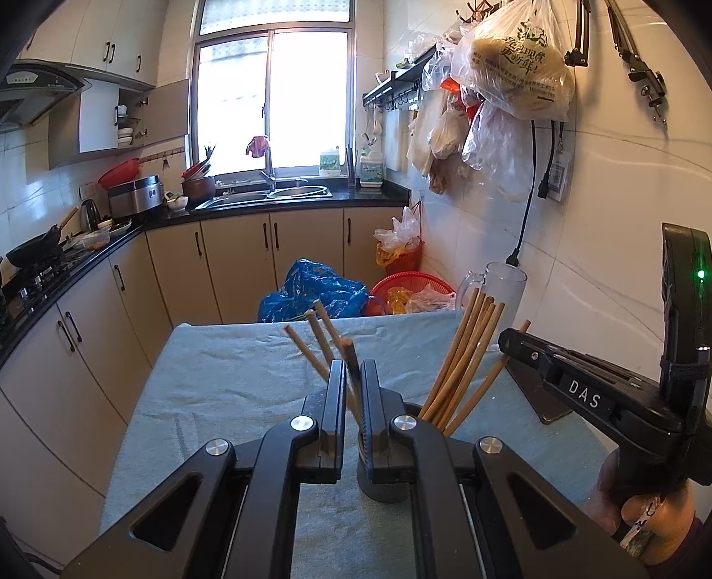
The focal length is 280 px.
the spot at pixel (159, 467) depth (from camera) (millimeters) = 230
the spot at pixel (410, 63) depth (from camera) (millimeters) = 812
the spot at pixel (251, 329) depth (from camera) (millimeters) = 508
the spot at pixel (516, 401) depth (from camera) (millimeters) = 361
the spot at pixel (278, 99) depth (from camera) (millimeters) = 1509
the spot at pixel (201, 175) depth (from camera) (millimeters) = 1382
